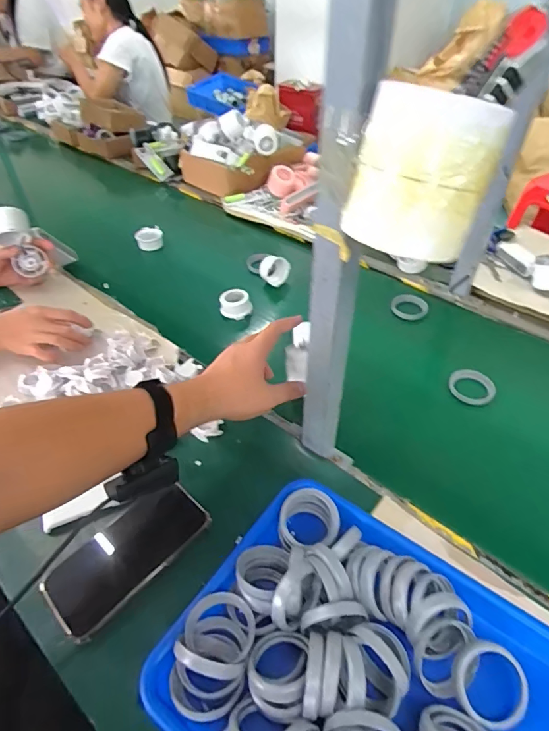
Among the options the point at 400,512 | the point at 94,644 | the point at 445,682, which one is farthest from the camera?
the point at 400,512

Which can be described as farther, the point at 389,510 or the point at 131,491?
the point at 389,510

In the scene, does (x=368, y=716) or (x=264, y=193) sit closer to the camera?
(x=368, y=716)

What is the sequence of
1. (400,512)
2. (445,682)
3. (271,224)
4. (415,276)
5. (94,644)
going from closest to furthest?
(445,682), (94,644), (400,512), (415,276), (271,224)

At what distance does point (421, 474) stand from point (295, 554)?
427mm

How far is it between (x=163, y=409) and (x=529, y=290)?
0.723m

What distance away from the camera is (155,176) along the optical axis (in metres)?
1.327

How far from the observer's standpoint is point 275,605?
385mm

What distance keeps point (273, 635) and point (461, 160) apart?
0.402m

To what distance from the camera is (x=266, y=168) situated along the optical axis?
1.155 m

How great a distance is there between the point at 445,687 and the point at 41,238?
906 mm

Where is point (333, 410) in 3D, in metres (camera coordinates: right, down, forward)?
(0.066, 0.051, 0.493)

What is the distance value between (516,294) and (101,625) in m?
0.821

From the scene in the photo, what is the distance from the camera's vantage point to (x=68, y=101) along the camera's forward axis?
172.7 cm

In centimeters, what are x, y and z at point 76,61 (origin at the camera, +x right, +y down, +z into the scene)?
(-99.2, -152.8, 217.9)

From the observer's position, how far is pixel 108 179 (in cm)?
156.9

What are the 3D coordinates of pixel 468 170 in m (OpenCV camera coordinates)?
(0.110, -0.111, 0.247)

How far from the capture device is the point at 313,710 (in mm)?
339

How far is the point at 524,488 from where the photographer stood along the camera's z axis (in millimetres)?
688

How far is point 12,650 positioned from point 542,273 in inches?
37.56

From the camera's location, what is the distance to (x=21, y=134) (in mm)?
1810

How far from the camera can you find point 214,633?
0.401 meters

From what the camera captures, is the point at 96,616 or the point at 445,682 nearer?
the point at 445,682
